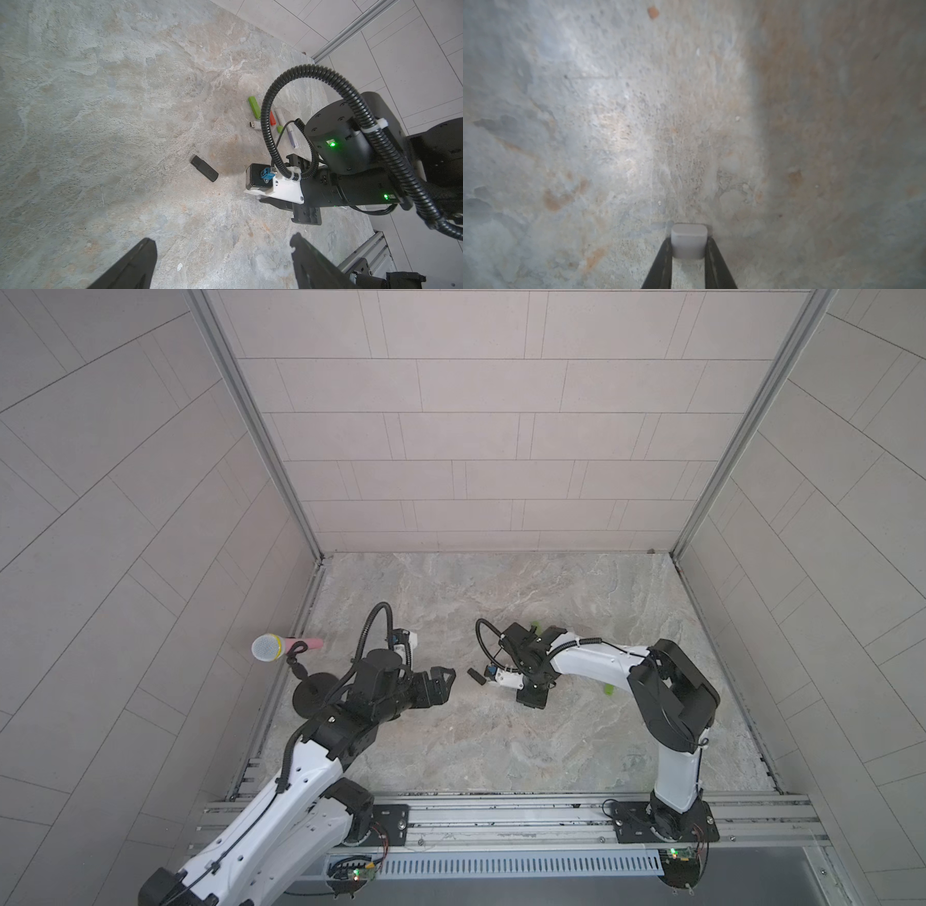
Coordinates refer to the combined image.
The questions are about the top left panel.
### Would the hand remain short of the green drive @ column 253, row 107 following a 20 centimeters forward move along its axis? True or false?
True.

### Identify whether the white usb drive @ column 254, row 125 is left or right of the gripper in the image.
From what I can see, right.

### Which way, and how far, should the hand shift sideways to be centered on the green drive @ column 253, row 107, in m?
Roughly 0.07 meters to the right for the green drive @ column 253, row 107.

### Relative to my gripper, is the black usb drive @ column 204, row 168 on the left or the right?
For the black usb drive @ column 204, row 168, it's left.

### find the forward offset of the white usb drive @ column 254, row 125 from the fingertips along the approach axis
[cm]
I'd say 30 centimeters.

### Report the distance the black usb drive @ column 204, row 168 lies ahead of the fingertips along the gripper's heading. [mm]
About 172 millimeters.

